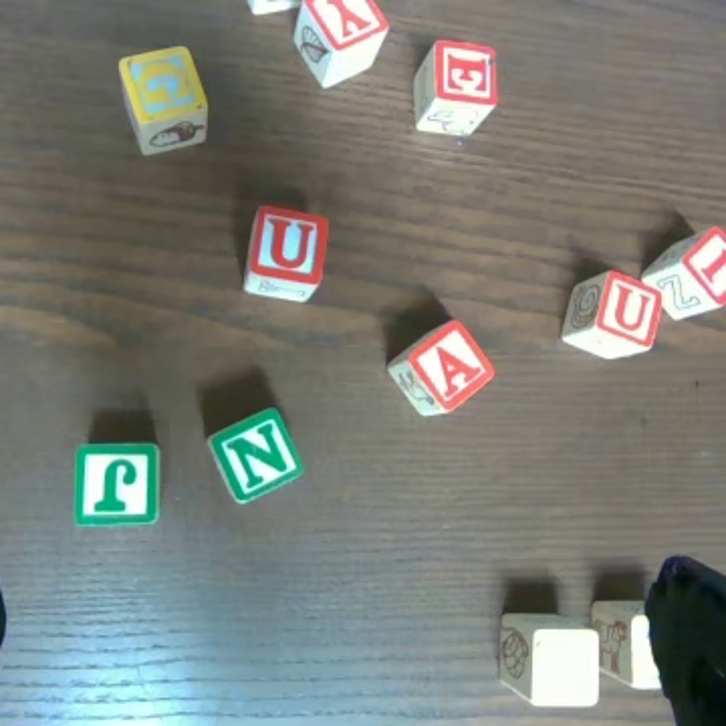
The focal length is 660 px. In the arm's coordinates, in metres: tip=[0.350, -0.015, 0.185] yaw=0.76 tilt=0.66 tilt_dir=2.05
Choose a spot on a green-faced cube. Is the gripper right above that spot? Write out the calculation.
Green-faced cube: at (115, 464)
Going straight down, the gripper lands at: (222, 520)
Offset right in the image ≈ -0.042 m
Offset up in the image ≈ 0.022 m
Image right, in the arm's axes = (cos(yaw), sin(yaw)) = (cos(0.76), sin(0.76)) = (0.725, 0.689)
Image up, in the arm's axes = (-sin(yaw), cos(yaw)) = (-0.689, 0.725)
Move = offset right × image right + offset up × image up = -0.042 × (0.725, 0.689) + 0.022 × (-0.689, 0.725) = (-0.046, -0.013) m
Goal = tip + move = (0.350, -0.015) + (-0.046, -0.013) = (0.304, -0.028) m
Distance to move = √((-0.046)² + (-0.013)²) = 0.048 m
Lined up (within 0.02 m)? 0.048 ≥ 0.02, so no
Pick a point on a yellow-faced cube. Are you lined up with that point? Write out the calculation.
Yellow-faced cube: at (164, 97)
Going straight down, the gripper lands at: (222, 520)
Offset right in the image ≈ -0.033 m
Offset up in the image ≈ 0.172 m
Image right, in the arm's axes = (cos(yaw), sin(yaw)) = (cos(0.76), sin(0.76)) = (0.725, 0.689)
Image up, in the arm's axes = (-sin(yaw), cos(yaw)) = (-0.689, 0.725)
Move = offset right × image right + offset up × image up = -0.033 × (0.725, 0.689) + 0.172 × (-0.689, 0.725) = (-0.142, 0.102) m
Goal = tip + move = (0.350, -0.015) + (-0.142, 0.102) = (0.208, 0.087) m
Distance to move = √((-0.142)² + 0.102²) = 0.175 m
Lined up (within 0.02 m)? 0.175 ≥ 0.02, so no
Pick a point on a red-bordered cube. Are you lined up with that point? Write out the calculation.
Red-bordered cube: at (456, 81)
Going straight down, the gripper lands at: (222, 520)
Offset right in the image ≈ 0.097 m
Offset up in the image ≈ 0.198 m
Image right, in the arm's axes = (cos(yaw), sin(yaw)) = (cos(0.76), sin(0.76)) = (0.725, 0.689)
Image up, in the arm's axes = (-sin(yaw), cos(yaw)) = (-0.689, 0.725)
Move = offset right × image right + offset up × image up = 0.097 × (0.725, 0.689) + 0.198 × (-0.689, 0.725) = (-0.066, 0.210) m
Goal = tip + move = (0.350, -0.015) + (-0.066, 0.210) = (0.284, 0.195) m
Distance to move = √((-0.066)² + 0.210²) = 0.220 m
Lined up (within 0.02 m)? 0.220 ≥ 0.02, so no
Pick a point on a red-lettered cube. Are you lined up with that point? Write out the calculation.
Red-lettered cube: at (442, 370)
Going straight down, the gripper lands at: (222, 520)
Offset right in the image ≈ 0.088 m
Offset up in the image ≈ 0.063 m
Image right, in the arm's axes = (cos(yaw), sin(yaw)) = (cos(0.76), sin(0.76)) = (0.725, 0.689)
Image up, in the arm's axes = (-sin(yaw), cos(yaw)) = (-0.689, 0.725)
Move = offset right × image right + offset up × image up = 0.088 × (0.725, 0.689) + 0.063 × (-0.689, 0.725) = (0.020, 0.106) m
Goal = tip + move = (0.350, -0.015) + (0.020, 0.106) = (0.370, 0.091) m
Distance to move = √(0.020² + 0.106²) = 0.108 m
Lined up (within 0.02 m)? 0.108 ≥ 0.02, so no
